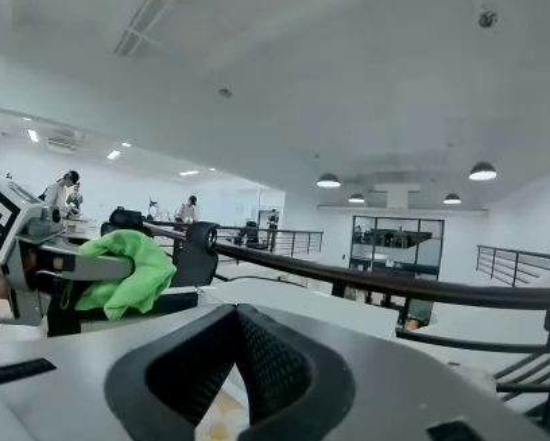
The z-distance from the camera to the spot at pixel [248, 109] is 13.1 feet.
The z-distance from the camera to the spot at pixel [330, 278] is 3.1 feet.
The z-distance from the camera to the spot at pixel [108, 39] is 5.2 feet.
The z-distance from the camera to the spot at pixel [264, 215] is 21.7 feet.
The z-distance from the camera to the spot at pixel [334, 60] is 8.4 feet.
